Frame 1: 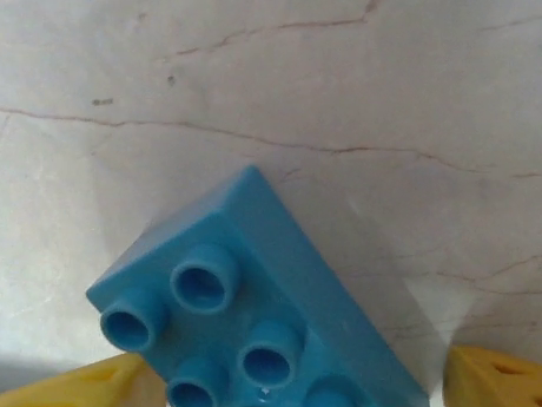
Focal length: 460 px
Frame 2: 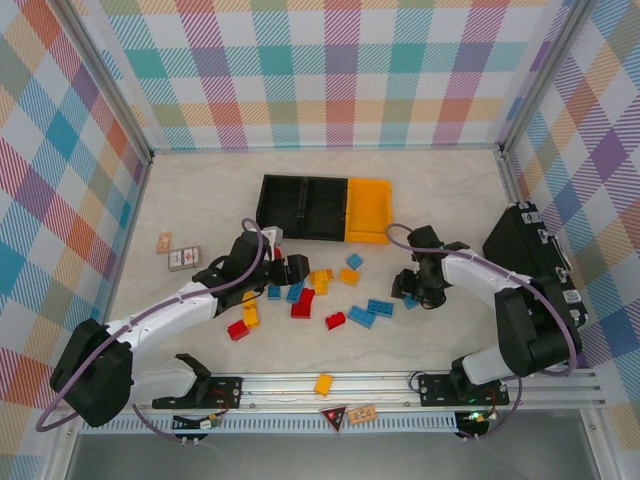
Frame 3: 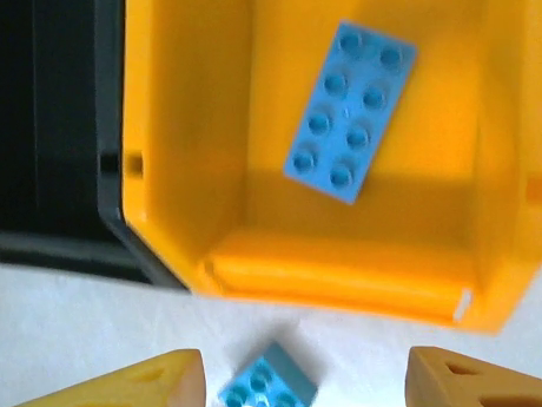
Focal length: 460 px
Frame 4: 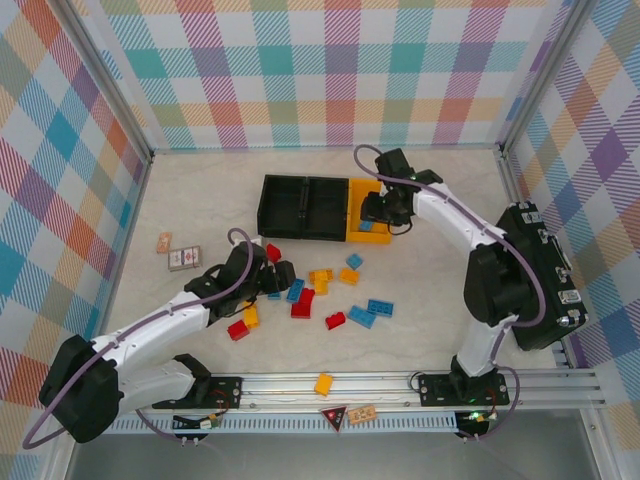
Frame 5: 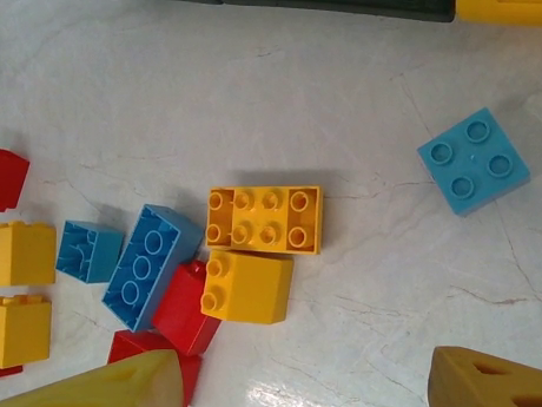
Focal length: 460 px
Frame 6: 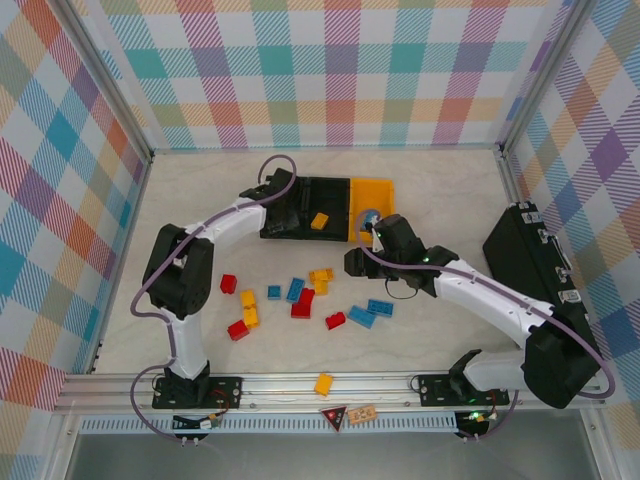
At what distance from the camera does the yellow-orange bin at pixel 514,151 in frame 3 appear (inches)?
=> 4.6 inches.
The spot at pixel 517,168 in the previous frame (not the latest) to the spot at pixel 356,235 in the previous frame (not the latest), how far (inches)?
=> 3.1 inches.
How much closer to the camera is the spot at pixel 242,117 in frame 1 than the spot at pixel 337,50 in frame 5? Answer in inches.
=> 6.1 inches.
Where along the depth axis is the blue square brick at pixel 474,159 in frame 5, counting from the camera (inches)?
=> 7.0 inches.
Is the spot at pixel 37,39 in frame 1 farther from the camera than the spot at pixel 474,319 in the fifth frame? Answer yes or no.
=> No.
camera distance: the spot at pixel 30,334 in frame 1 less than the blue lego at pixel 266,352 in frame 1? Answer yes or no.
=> No.
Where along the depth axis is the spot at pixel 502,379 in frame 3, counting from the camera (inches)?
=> 2.9 inches.
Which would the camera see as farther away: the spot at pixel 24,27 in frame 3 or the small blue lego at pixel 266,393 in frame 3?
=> The spot at pixel 24,27 in frame 3.
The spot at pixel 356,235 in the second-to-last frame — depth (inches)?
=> 8.6 inches.
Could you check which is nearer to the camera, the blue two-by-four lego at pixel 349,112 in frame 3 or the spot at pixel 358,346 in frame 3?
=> The blue two-by-four lego at pixel 349,112 in frame 3.
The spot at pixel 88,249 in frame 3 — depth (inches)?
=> 7.8 inches.
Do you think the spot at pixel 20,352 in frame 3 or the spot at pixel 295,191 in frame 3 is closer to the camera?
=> The spot at pixel 295,191 in frame 3.
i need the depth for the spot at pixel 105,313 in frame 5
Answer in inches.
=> 11.9 inches.
